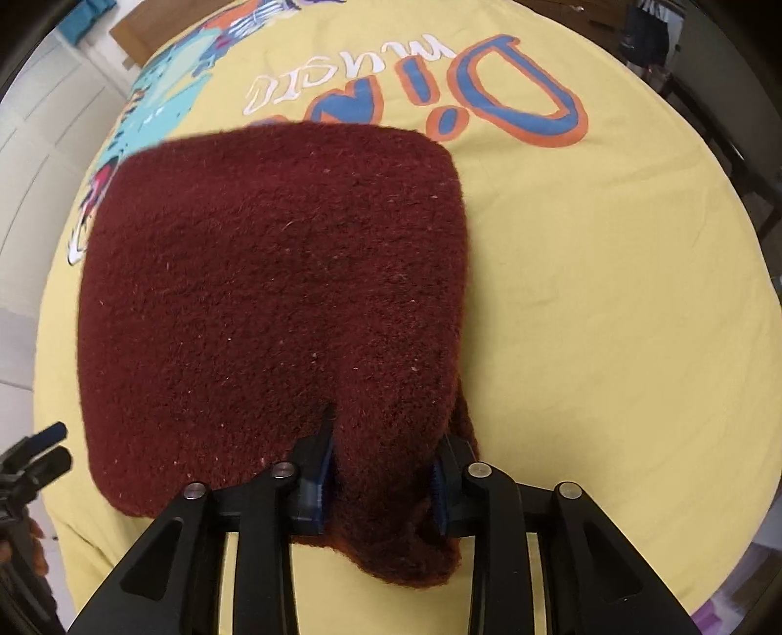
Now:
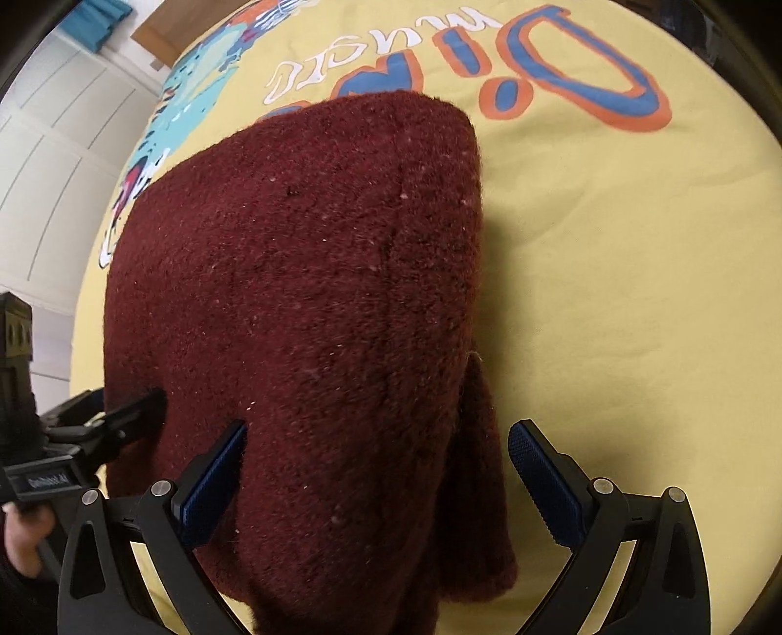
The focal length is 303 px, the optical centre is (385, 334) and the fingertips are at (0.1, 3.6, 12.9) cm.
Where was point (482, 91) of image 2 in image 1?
[429, 117]
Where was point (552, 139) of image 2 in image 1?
[479, 156]
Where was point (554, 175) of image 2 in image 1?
[481, 185]
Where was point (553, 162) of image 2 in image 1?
[481, 174]
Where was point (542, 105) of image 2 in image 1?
[474, 129]
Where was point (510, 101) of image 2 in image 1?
[449, 126]
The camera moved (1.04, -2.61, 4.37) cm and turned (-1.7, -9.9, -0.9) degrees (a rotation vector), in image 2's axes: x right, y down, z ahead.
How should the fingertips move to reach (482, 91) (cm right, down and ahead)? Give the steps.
In image 1: (429, 117)
Lens distortion: too large to triangulate
Estimated depth ~ 13.3 cm
Right of the camera ~ 5.9 cm
Down from the camera ~ -14.9 cm
Offset = (right, down, depth) - fingertips = (5.9, -14.9, 13.3) - (0.1, 3.6, 12.9) = (5.8, -18.5, 0.4) cm
Between the fingers? no
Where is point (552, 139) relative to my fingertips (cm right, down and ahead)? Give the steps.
In image 1: (479, 156)
Lens distortion: too large to triangulate
Estimated depth ~ 11.4 cm
Right of the camera ~ 8.6 cm
Down from the camera ~ -10.1 cm
Offset = (right, down, depth) - fingertips = (8.6, -10.1, 11.4) - (0.1, 3.6, 12.9) = (8.5, -13.7, -1.5) cm
Between the fingers? no
